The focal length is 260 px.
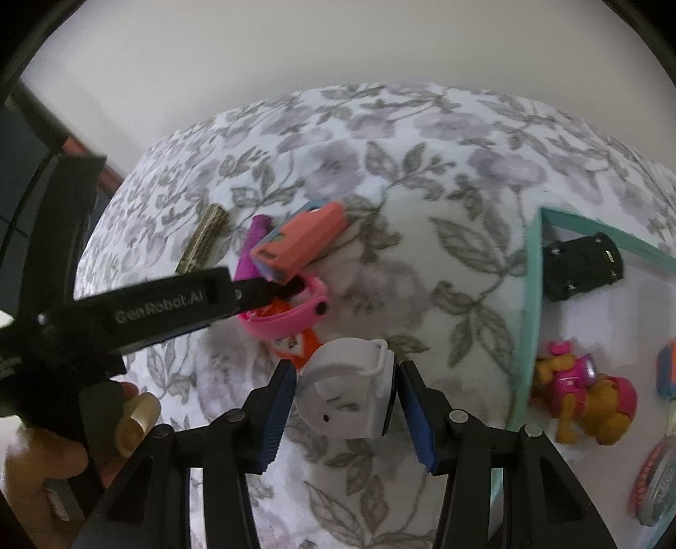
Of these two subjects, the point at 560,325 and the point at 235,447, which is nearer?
the point at 235,447

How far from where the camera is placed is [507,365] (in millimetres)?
120

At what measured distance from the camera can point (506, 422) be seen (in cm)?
10.6

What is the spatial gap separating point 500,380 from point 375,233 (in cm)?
12.6

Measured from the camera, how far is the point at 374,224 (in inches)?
7.33

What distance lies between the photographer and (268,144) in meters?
0.285

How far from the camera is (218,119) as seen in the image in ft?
1.339

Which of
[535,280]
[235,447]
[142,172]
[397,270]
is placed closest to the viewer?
[235,447]

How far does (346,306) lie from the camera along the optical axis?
0.167 metres

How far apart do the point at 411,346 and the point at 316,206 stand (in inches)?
4.65

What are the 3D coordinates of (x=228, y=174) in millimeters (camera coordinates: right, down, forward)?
(-133, -124, 285)

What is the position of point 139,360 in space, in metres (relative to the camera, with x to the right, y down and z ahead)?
(-0.215, 0.087, 0.212)

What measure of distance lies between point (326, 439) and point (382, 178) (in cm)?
19.3

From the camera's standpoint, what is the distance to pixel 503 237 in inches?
5.97

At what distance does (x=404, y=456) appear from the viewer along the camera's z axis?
117mm

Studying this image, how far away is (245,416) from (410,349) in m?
0.101

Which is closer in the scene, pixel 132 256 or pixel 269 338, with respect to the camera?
pixel 269 338

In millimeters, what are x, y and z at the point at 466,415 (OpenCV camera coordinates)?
(42, 45, 69)

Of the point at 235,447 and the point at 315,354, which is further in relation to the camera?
the point at 315,354

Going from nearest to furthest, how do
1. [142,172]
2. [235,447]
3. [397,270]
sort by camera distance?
[235,447], [397,270], [142,172]

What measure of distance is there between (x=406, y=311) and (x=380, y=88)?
29.0cm

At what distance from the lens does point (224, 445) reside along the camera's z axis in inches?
2.26

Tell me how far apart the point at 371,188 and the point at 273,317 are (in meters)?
0.126
